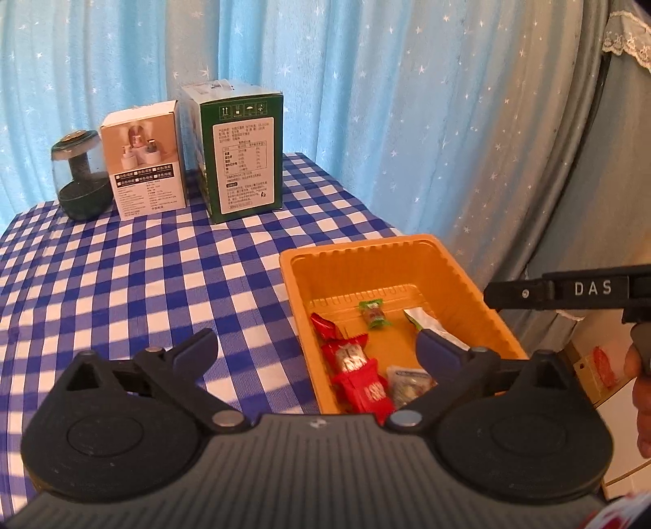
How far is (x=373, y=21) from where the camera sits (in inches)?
22.92

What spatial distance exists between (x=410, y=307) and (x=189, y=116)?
0.461m

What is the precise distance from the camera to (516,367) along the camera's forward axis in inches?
2.99

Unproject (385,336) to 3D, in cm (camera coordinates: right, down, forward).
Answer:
(8.0, 9.2, 34.2)

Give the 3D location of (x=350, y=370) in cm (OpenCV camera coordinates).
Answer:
(3.1, 10.5, 26.8)

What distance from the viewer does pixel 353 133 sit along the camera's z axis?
2.600 ft

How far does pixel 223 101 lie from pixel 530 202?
1091mm

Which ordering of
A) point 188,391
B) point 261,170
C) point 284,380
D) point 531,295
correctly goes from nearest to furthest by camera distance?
point 188,391 < point 531,295 < point 284,380 < point 261,170

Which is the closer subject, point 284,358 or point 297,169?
point 284,358

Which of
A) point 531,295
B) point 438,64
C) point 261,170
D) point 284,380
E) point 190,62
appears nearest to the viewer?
point 531,295

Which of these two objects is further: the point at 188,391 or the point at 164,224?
the point at 164,224

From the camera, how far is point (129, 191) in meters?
0.455

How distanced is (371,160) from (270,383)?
72.7cm

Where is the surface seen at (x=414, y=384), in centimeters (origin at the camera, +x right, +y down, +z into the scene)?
(9.7, 12.6, 27.2)

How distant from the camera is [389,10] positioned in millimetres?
553

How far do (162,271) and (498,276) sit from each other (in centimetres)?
132.8

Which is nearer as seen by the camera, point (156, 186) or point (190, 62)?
point (156, 186)

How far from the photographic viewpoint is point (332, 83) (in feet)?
2.331

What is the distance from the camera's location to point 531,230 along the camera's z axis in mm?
1002

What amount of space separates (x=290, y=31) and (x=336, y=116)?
0.281m

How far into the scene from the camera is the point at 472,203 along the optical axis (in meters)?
1.059

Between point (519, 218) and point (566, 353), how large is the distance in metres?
0.694

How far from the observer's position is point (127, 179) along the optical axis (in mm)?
442
